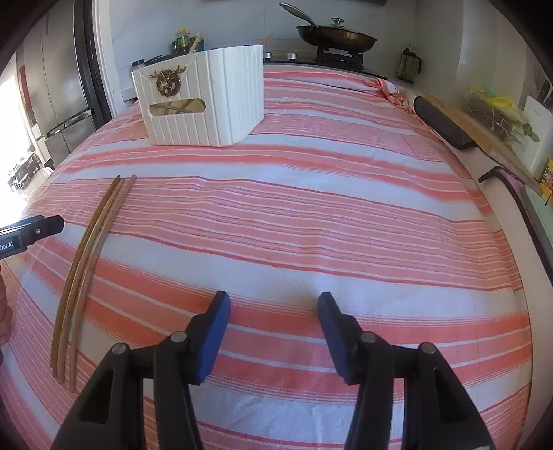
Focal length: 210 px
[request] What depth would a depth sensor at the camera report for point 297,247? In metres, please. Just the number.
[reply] 0.147
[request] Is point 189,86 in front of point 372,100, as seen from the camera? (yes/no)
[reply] yes
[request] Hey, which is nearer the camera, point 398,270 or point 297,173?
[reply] point 398,270
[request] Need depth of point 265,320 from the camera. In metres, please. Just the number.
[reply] 0.117
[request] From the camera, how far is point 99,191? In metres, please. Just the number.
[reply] 0.198
